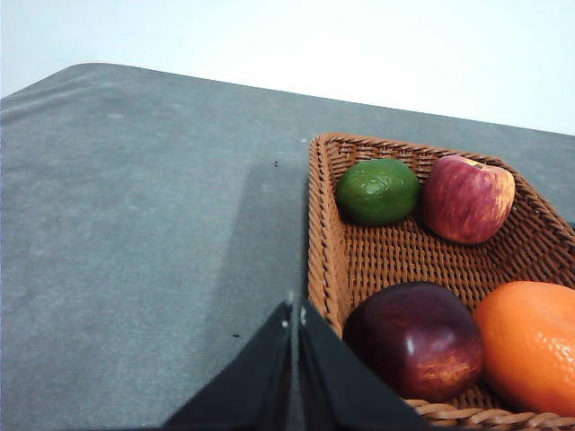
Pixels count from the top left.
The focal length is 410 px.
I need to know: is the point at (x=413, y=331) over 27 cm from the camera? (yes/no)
no
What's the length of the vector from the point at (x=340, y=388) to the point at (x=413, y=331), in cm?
approx. 12.5 cm
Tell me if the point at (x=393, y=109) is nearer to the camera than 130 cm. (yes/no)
yes
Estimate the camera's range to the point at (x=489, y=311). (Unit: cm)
approx. 23.0 cm
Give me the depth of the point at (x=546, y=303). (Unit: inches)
approx. 8.7 in
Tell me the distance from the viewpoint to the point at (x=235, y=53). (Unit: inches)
approx. 27.0 in
